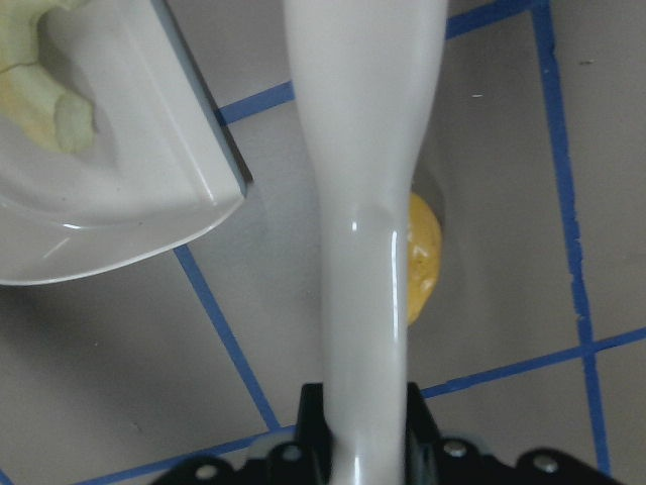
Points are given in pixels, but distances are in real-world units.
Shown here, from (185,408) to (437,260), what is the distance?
0.742 feet

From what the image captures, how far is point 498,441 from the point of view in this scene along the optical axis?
371 millimetres

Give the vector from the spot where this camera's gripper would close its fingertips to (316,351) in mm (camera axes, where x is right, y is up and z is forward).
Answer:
(-20, -20, 175)

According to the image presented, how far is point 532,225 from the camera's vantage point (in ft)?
0.971

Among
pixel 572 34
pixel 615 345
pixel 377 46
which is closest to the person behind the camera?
pixel 377 46

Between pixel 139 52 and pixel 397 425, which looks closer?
pixel 397 425

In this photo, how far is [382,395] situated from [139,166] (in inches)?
8.59

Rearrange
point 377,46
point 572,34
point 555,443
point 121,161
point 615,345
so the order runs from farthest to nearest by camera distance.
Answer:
point 555,443, point 615,345, point 121,161, point 572,34, point 377,46

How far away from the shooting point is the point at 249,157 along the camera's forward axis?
277 millimetres

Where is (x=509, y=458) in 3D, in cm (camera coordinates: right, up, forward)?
(14.6, -17.8, 37.8)

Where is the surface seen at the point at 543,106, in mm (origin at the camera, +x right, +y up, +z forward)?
(122, 76, 266)

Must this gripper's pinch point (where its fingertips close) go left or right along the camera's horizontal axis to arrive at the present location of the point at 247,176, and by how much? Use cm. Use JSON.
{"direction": "left", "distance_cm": 6.0}

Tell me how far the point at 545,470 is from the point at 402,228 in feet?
0.207

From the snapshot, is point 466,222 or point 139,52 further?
point 466,222

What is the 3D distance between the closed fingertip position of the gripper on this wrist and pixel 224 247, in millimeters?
171

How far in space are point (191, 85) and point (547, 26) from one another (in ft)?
0.643

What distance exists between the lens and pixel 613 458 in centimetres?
37.9

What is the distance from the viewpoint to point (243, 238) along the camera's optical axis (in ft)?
0.980

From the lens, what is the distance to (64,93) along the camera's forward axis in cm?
25.4

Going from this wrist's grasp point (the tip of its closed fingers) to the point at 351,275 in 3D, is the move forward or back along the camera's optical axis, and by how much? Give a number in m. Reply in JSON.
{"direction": "back", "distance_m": 0.043}

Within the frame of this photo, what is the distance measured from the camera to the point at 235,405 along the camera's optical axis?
35.5cm

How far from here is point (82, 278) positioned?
310 millimetres

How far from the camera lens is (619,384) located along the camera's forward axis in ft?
1.143

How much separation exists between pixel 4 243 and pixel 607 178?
381mm

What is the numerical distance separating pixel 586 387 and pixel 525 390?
4.6 centimetres

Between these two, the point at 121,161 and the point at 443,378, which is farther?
the point at 443,378

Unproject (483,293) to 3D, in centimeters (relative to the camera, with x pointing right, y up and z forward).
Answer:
(10.5, -3.7, 31.6)
